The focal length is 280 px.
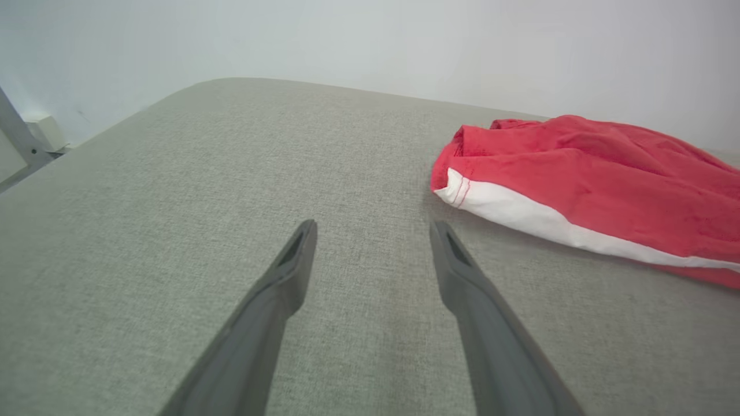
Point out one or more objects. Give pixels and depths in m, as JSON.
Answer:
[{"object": "garment", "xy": [589, 179], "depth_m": 0.209}]

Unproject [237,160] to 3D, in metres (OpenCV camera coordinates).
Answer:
(-0.119, -0.053, 0.250)

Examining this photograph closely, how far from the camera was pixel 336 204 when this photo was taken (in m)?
0.219

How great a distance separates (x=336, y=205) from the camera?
21.8 centimetres

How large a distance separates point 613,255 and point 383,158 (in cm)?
19.5

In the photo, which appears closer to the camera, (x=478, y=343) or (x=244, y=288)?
(x=478, y=343)

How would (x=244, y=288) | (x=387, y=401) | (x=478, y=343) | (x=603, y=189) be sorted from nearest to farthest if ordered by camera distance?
(x=478, y=343)
(x=387, y=401)
(x=244, y=288)
(x=603, y=189)

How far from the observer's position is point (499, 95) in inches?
22.73

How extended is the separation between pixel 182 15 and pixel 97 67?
260 millimetres

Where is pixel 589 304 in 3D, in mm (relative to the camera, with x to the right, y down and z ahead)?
(141, 54, 178)

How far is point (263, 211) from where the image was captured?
0.684 feet

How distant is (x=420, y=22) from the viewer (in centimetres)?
51.4

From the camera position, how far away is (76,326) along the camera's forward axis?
146 millimetres

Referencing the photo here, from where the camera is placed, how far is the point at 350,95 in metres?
0.397

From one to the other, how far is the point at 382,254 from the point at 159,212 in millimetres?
166

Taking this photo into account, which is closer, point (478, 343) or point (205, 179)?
point (478, 343)

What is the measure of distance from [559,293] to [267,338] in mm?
186

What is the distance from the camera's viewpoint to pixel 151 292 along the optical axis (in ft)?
0.531
